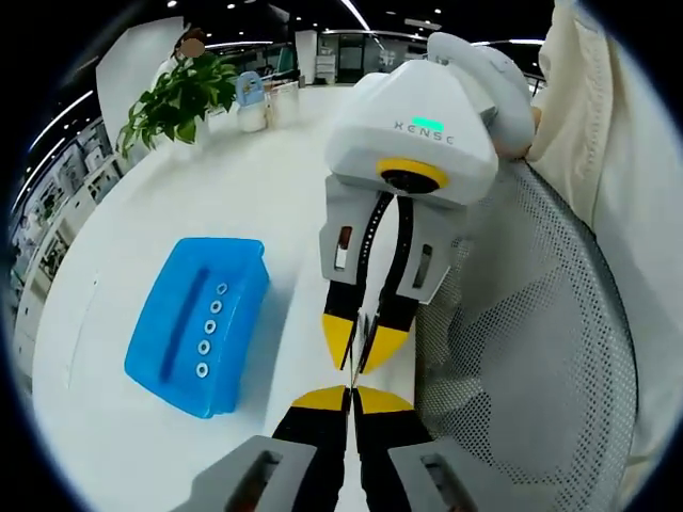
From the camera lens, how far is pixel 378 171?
7.3 centimetres

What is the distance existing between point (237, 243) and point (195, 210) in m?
0.216

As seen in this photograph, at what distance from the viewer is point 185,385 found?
0.160 metres

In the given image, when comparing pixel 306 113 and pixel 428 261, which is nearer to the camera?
pixel 428 261

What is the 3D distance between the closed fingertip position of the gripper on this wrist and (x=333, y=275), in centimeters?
6.5

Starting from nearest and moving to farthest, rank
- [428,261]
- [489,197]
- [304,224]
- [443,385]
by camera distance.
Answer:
[428,261], [443,385], [489,197], [304,224]

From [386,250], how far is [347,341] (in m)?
0.150

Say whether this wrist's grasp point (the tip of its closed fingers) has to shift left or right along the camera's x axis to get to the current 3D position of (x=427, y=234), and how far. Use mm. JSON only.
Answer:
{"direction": "right", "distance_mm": 39}

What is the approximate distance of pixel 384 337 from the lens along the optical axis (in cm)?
14.4

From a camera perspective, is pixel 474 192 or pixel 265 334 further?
pixel 265 334

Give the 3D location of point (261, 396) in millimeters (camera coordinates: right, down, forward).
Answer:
(-83, 108, 170)

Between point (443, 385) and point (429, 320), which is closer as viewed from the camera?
point (443, 385)

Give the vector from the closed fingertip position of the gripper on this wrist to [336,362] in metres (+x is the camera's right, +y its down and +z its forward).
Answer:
(-0.016, 0.004, 0.039)

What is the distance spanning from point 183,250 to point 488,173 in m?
0.283

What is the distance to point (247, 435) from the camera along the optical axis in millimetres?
146

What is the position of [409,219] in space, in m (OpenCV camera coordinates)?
(0.032, -0.033, 0.125)

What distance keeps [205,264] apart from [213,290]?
0.038 m

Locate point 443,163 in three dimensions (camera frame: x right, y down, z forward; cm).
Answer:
(2.8, -3.5, 6.1)

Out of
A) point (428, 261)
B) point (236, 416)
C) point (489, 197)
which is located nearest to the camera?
point (428, 261)

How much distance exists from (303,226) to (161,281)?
7.60 inches

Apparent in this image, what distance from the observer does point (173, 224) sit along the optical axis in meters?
0.300

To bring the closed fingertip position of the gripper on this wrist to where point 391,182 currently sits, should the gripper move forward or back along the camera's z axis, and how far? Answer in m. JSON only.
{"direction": "back", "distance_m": 0.040}

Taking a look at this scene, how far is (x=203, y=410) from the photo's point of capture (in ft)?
0.372

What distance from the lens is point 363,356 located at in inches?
6.13

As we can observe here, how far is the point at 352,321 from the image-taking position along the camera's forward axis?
0.144 m

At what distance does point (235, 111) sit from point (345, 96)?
1.856ft

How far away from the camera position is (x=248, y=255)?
215 mm
